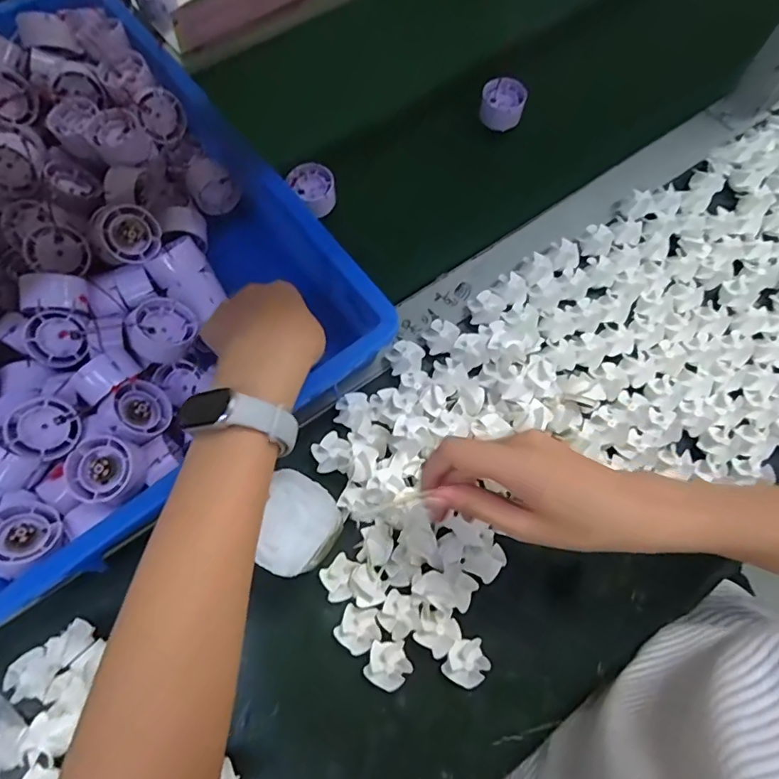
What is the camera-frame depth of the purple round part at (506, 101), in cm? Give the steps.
Edges: (503, 76), (503, 133)
Physical span across the line of sight ≈ 6.2 cm
Span in pixels = 133 − 76 = 57 px
Focal length ≈ 490 px
Distance = focal length × physical span / span in pixels = 490 × 6.2 / 57 = 53.3 cm
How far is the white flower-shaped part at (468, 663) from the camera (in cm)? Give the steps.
Edges: (480, 639), (454, 683)
Physical span across the line of sight ≈ 3.8 cm
Span in pixels = √((480 − 454)² + (683 − 639)²) = 51 px
Distance = focal length × physical span / span in pixels = 490 × 3.8 / 51 = 36.5 cm
